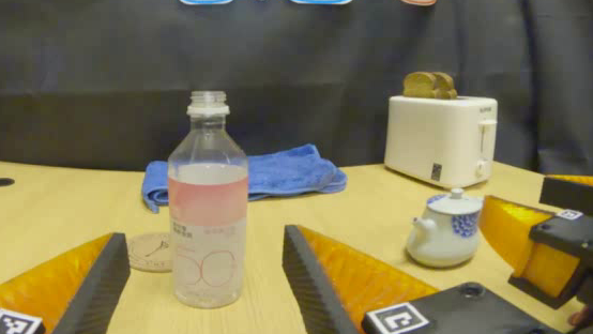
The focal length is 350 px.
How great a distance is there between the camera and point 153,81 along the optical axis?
609mm

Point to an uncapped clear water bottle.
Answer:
[209, 209]

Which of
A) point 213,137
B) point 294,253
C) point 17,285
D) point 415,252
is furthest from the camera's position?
point 415,252

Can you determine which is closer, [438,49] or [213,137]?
[213,137]

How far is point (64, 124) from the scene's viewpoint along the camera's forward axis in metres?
0.600

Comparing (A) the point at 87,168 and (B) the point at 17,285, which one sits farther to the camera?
(A) the point at 87,168

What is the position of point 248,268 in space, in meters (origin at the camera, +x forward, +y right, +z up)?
(0.372, -0.046, -0.131)

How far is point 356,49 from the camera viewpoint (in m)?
0.698

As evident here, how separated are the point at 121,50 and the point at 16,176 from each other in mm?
389

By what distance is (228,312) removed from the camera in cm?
29.0

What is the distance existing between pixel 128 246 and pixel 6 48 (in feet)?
1.872

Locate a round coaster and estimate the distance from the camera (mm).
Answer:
(150, 252), 373 mm

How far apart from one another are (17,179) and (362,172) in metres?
0.727

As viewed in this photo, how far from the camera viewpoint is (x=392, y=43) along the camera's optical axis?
72.1 cm

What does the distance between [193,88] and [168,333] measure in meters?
0.529

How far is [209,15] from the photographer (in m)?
0.588

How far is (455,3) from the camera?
0.752 metres

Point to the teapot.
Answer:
(444, 227)

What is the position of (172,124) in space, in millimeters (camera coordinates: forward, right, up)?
(656, -250, 94)

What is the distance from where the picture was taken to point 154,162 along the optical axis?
0.657m
